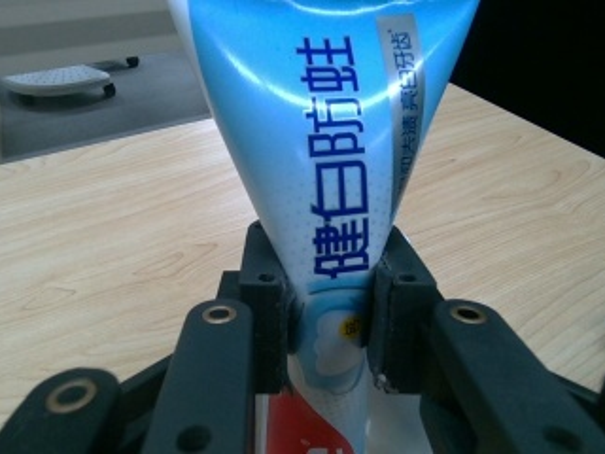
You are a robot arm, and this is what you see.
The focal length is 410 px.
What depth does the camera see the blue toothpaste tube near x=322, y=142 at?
8cm
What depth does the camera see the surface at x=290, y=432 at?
10cm
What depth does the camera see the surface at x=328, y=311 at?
9cm
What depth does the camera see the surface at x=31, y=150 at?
147cm
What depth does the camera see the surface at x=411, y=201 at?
35cm
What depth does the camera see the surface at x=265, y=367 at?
8cm
